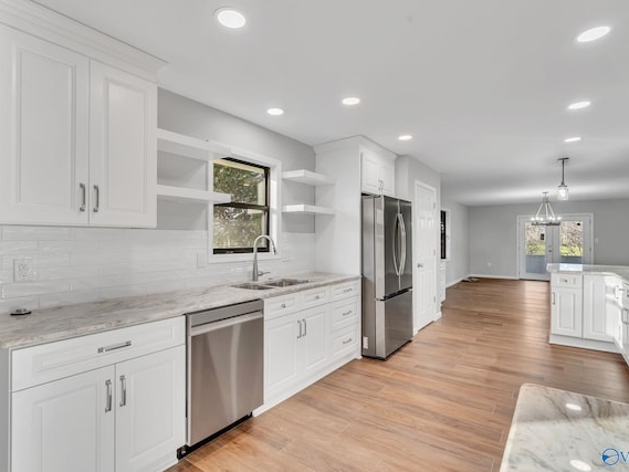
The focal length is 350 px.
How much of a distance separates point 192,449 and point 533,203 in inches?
449

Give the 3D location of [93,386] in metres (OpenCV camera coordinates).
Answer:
(-1.06, 0.72, 1.67)

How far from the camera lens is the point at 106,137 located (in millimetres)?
1999

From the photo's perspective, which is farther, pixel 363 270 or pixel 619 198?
pixel 619 198

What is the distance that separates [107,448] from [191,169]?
1.93 meters

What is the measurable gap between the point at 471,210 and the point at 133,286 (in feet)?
37.4

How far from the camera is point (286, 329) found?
9.43 ft

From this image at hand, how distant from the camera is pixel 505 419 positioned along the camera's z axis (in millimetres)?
2562

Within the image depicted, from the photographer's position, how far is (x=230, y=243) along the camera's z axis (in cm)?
327

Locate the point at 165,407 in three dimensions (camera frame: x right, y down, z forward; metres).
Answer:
(-0.85, 0.97, 1.98)

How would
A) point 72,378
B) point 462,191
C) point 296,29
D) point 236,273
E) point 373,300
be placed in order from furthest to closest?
1. point 462,191
2. point 373,300
3. point 236,273
4. point 296,29
5. point 72,378

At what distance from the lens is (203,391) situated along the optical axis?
2.18m

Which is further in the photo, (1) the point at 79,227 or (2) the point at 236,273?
(2) the point at 236,273

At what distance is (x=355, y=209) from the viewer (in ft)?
12.9

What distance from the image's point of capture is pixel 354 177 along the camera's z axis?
3.93 metres

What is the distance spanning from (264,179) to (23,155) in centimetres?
215

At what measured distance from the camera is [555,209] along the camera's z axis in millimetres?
10263

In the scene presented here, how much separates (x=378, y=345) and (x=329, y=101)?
2.58 m

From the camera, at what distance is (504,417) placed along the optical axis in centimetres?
259

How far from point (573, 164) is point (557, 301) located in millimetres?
2170

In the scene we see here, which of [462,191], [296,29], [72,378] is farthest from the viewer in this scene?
[462,191]

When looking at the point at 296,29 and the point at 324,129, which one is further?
the point at 324,129

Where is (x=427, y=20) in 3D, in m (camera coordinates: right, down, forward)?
(0.59, -1.12, 1.82)
